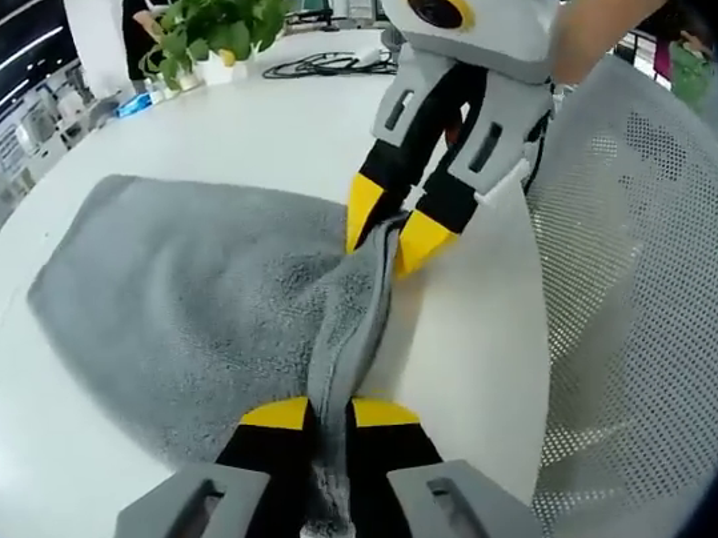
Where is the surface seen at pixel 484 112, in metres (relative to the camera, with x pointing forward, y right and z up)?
(0.106, 0.059, 0.072)

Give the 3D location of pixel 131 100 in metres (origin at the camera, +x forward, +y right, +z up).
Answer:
(0.564, -0.727, 0.557)

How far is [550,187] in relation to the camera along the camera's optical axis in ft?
0.64

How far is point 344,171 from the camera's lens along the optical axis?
23.7 cm

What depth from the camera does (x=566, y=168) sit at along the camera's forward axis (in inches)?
7.10

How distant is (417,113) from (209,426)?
17.9cm

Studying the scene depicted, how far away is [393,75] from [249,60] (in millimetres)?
363

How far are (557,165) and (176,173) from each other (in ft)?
1.27

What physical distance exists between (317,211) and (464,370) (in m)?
0.13

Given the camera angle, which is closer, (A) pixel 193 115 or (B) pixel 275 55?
(A) pixel 193 115

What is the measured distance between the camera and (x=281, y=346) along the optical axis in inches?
4.87

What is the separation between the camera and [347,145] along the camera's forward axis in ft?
0.87

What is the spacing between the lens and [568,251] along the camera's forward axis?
159mm

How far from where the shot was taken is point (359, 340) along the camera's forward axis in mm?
119

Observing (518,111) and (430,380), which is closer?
(518,111)

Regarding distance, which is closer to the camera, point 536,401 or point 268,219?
point 536,401

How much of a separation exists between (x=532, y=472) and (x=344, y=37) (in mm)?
1343

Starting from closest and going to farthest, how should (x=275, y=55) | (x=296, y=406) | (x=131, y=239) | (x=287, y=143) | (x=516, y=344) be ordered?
(x=296, y=406) < (x=516, y=344) < (x=131, y=239) < (x=287, y=143) < (x=275, y=55)

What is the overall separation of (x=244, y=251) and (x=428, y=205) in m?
0.11

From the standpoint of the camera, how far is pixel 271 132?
0.30 metres

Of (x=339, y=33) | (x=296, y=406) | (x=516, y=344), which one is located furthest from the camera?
(x=339, y=33)

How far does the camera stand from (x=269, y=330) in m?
0.13

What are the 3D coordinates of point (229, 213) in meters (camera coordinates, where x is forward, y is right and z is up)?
(0.183, -0.091, 0.039)
